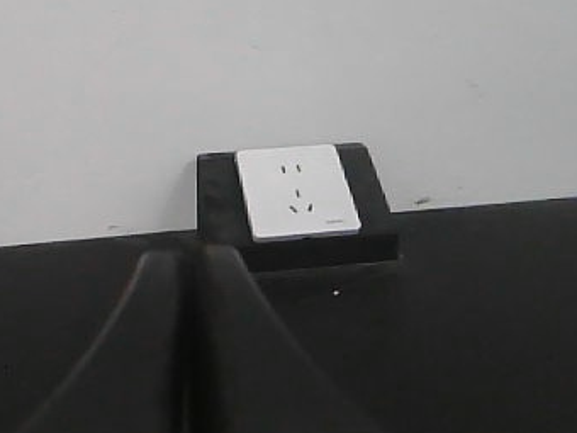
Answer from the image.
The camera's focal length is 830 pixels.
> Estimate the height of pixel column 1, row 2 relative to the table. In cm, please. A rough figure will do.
20
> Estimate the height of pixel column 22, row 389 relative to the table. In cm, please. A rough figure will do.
0
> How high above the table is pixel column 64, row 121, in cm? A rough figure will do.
10
